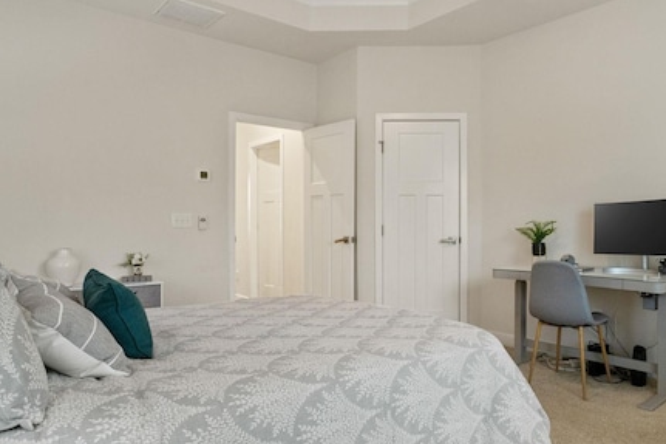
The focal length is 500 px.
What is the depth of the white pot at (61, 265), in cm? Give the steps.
Edges: (65, 247), (65, 286)
Physical size ~ 26.4 cm
Apparent size = 286 - 247 = 39 px
Distance = focal length * physical size / apparent size = 500 * 26.4 / 39 = 338.5 cm
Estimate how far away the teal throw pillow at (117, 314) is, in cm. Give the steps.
Edges: (86, 273), (154, 353)
Physical size ~ 35.9 cm
Apparent size = sqrt((154 - 86)**2 + (353 - 273)**2) = 105 px
Distance = focal length * physical size / apparent size = 500 * 35.9 / 105 = 171.0 cm
